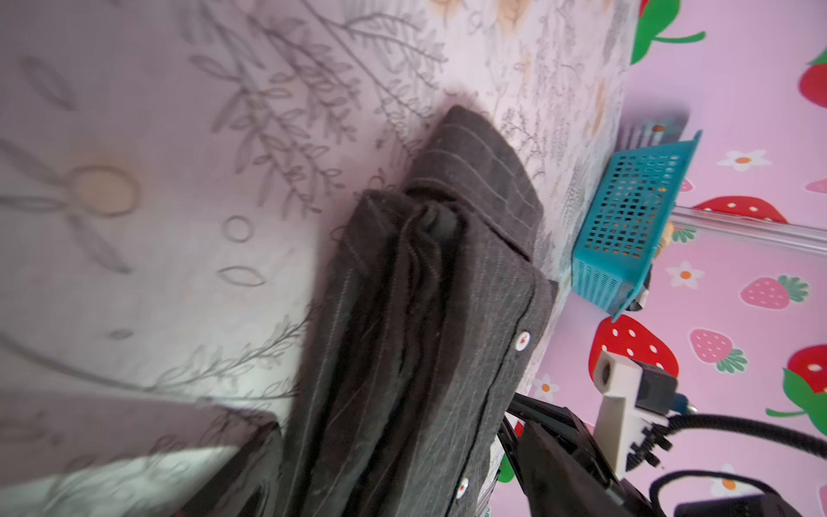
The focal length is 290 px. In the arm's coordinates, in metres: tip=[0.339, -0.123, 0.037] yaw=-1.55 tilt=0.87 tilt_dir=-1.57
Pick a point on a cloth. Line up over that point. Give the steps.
Cloth: pixel (437, 293)
Spot straight below the gripper: (399, 438)
Gap right in the picture ≈ 0.022 m
Gap up in the picture ≈ 0.041 m
Picture right, in the arm's axes = (cos(yaw), sin(yaw)) = (cos(-1.55), sin(-1.55)) = (0.021, -1.000)
Picture up, in the arm's axes = (-sin(yaw), cos(yaw)) = (1.000, 0.021)
Move = gap right × picture right + gap up × picture up = 0.022 × (0.021, -1.000) + 0.041 × (1.000, 0.021) = (0.041, -0.021) m
Target = tip + move = (0.339, -0.123) + (0.041, -0.021) = (0.380, -0.144) m
Distance to move = √(0.041² + (-0.021)²) = 0.046 m
Lined up before the move (within 0.02 m)? 0.046 ≥ 0.02, so no
